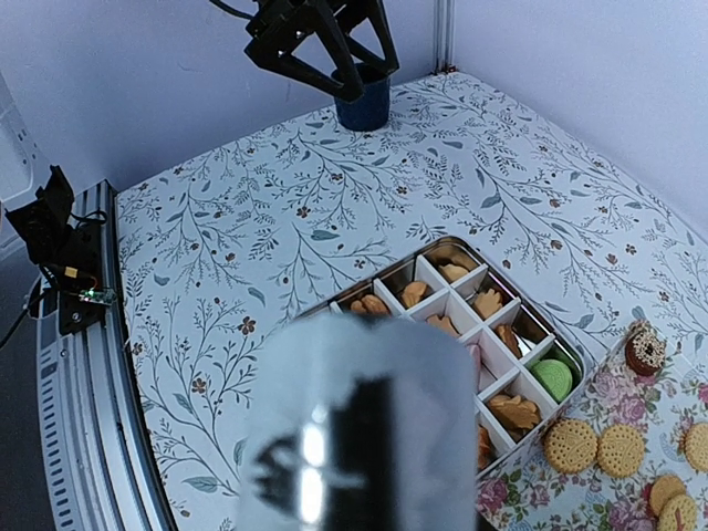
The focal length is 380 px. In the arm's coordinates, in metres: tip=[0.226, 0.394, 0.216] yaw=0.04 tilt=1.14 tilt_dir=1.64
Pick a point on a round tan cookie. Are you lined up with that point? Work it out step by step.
Round tan cookie: at (571, 439)
Where the gripper would land if lowered vertically: (378, 503)
Gap right in the picture ≈ 0.159 m
Gap up in the picture ≈ 0.029 m
Picture right, in the arm's axes = (cos(yaw), sin(yaw)) = (cos(0.04), sin(0.04)) = (0.999, 0.040)
Picture up, in the arm's axes = (-sin(yaw), cos(yaw)) = (-0.040, 0.999)
Move = gap right · picture right + gap up · picture up = 0.159 · (0.999, 0.040) + 0.029 · (-0.040, 0.999) = (0.158, 0.035) m
Target = tip + move = (0.226, 0.394) + (0.158, 0.035) = (0.384, 0.429) m
Length of the move = √(0.158² + 0.035²) = 0.162 m
Lined up (within 0.02 m)? 0.162 ≥ 0.02, so no
